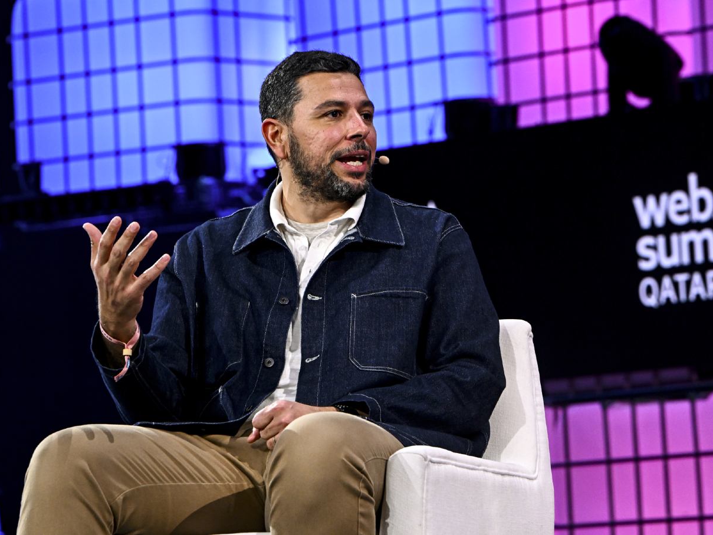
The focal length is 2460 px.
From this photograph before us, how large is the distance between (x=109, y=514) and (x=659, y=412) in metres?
7.74

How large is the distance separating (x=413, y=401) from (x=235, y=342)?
66cm

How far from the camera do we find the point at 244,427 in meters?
5.16

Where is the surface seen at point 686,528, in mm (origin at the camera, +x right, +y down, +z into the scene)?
(1572, 1244, 11692)

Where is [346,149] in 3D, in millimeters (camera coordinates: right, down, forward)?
(-23, -268, 5590)

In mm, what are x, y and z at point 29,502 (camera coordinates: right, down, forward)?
(-592, 425, 4458)

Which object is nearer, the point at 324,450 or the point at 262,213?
the point at 324,450

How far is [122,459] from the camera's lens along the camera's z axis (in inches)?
184

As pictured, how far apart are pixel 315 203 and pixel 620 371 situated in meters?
5.31

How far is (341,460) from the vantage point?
4235 millimetres

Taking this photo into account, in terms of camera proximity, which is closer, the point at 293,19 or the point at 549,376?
the point at 549,376

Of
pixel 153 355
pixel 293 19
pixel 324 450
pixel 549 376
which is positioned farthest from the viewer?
pixel 293 19

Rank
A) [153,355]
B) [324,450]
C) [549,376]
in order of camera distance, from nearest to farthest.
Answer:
[324,450]
[153,355]
[549,376]

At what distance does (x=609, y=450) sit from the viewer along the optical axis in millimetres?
12186

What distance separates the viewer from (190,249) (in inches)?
225

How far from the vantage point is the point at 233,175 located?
13240 millimetres

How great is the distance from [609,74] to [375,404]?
6820 millimetres

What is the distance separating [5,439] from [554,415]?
2888 mm

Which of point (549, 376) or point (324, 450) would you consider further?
point (549, 376)

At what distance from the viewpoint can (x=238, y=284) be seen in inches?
218

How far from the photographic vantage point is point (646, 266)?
35.3 ft

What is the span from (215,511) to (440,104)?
7846mm

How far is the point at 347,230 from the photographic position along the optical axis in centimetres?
560
